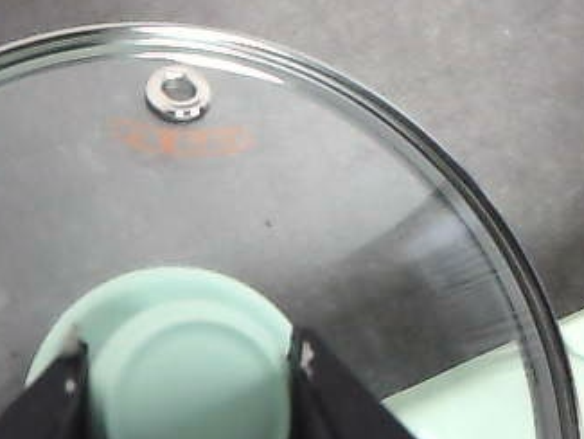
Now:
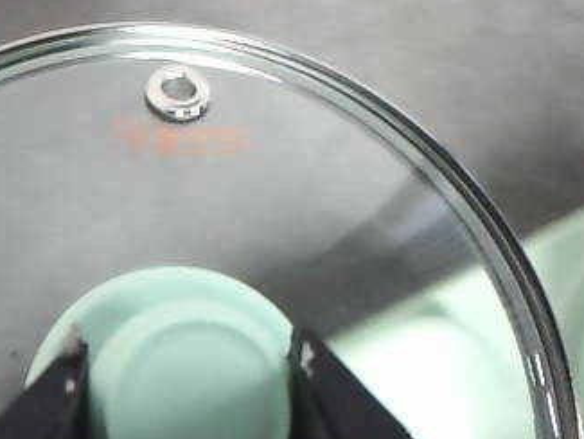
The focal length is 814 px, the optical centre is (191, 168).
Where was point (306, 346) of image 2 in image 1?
on the gripper
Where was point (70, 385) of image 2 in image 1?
on the gripper
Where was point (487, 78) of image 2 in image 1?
out of view
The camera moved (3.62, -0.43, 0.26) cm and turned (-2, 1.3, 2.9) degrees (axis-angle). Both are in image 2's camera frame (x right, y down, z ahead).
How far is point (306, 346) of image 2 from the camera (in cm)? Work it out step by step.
Same point in image 1: it moves with the camera, so can't triangulate
Depth ≈ 11.3 cm
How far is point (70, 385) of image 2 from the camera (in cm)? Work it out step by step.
Same point in image 1: it moves with the camera, so can't triangulate
Depth ≈ 10.3 cm
